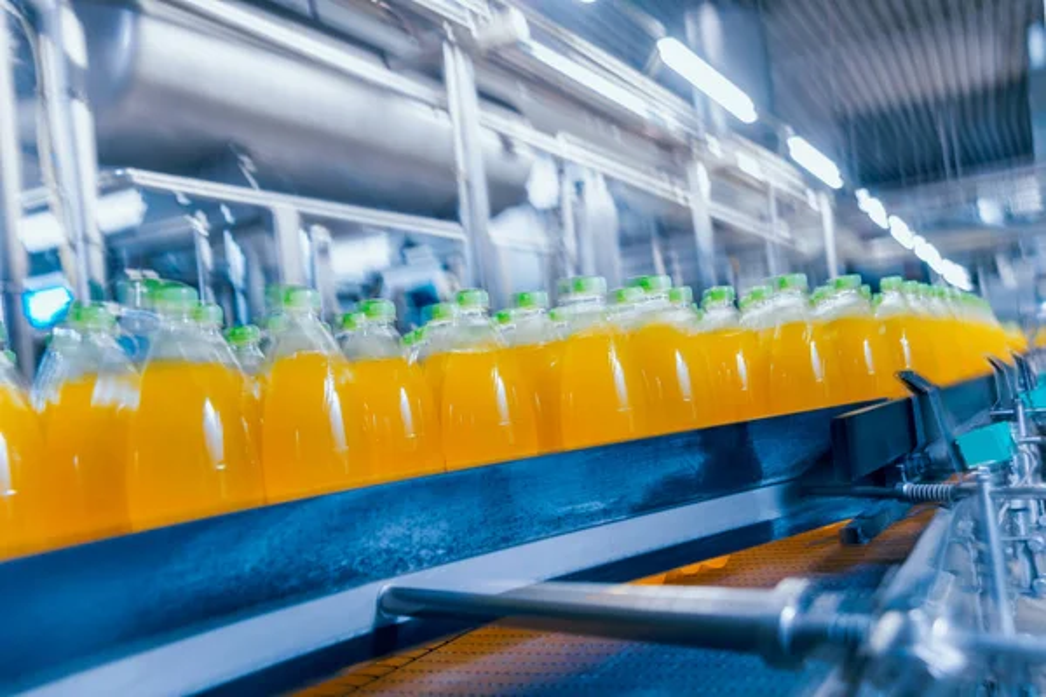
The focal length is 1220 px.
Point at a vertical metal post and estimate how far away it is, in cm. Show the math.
Pixel: (471, 168)
Edge pixels: (450, 35), (492, 300)
Span in pixels = √((492 − 450)² + (300 − 35)²) = 268 px
Actual span ≈ 80.0 cm
Depth = focal length × actual span ÷ span in pixels = 1220 × 80.0 ÷ 268 = 364.2 cm
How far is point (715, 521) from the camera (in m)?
2.171
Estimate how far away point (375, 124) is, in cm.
376.8
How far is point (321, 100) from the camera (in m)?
3.599
